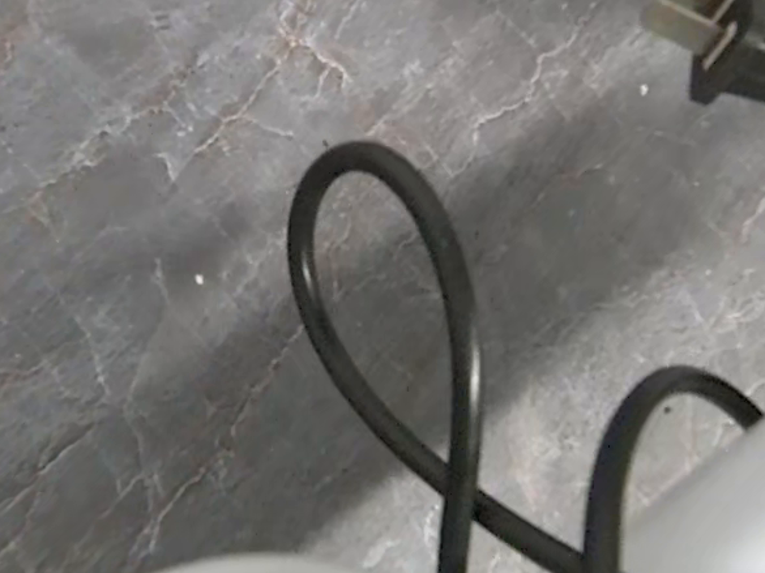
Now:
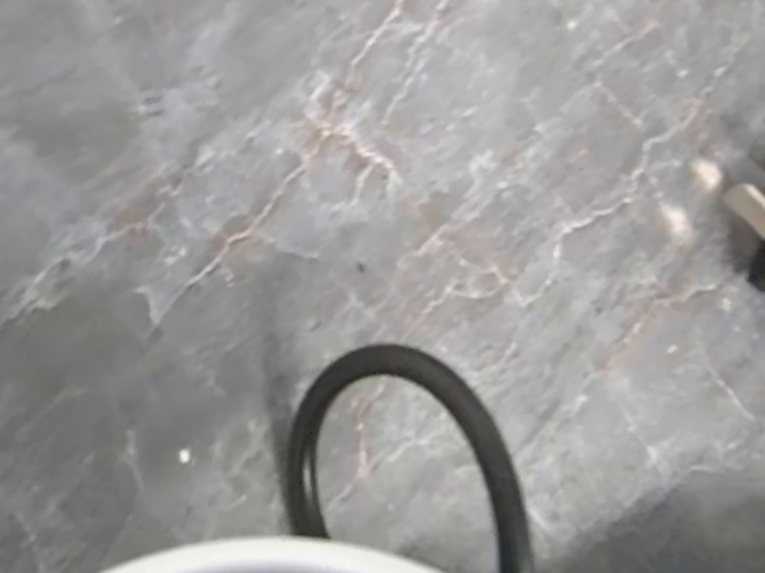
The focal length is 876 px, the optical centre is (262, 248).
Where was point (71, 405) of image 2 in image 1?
[112, 238]
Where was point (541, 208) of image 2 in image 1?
[460, 103]
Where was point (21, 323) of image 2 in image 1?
[73, 176]
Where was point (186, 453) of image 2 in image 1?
[200, 277]
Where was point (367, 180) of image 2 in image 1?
[326, 79]
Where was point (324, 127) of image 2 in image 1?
[291, 39]
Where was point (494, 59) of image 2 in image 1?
out of view
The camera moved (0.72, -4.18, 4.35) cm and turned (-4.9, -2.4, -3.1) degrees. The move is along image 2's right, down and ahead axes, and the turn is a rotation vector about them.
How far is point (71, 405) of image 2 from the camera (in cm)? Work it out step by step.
Match in image 1: (112, 238)
Lens distortion: small, but non-square pixels can throw off triangulation
Estimated depth ≈ 13.6 cm
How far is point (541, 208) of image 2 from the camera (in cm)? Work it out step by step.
Match in image 1: (460, 103)
Lens distortion: small, but non-square pixels can throw off triangulation
Estimated depth ≈ 16.7 cm
